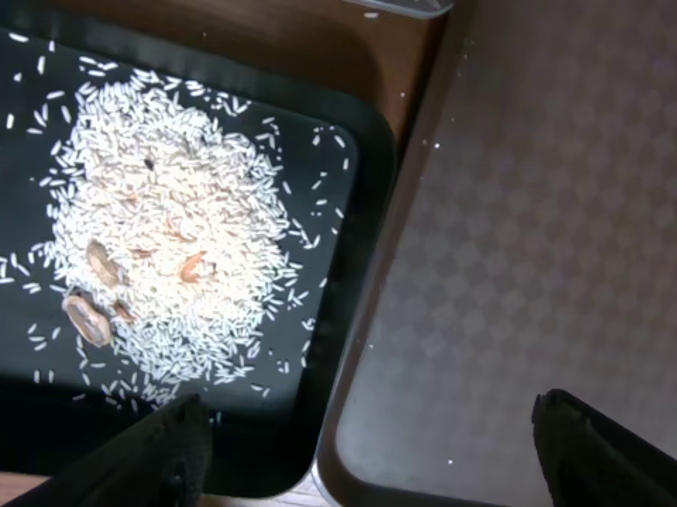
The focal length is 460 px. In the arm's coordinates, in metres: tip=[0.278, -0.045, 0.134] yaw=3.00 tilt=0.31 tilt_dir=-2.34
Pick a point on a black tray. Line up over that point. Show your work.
Black tray: at (3, 423)
Going straight down, the gripper lands at: (315, 265)
Error right in the picture ≈ -0.145 m
Error up in the picture ≈ -0.067 m
Picture right, in the arm's axes = (cos(yaw), sin(yaw)) = (cos(3.00), sin(3.00)) = (-0.990, 0.141)
Picture up, in the arm's axes = (-sin(yaw), cos(yaw)) = (-0.141, -0.990)
Move = error right × picture right + error up × picture up = -0.145 × (-0.990, 0.141) + (-0.067) × (-0.141, -0.990) = (0.153, 0.046) m
Target = tip + move = (0.278, -0.045) + (0.153, 0.046) = (0.431, 0.001) m
Length of the move = √(0.153² + 0.046²) = 0.160 m
Lined up before the move (within 0.02 m)? 0.160 ≥ 0.02, so no
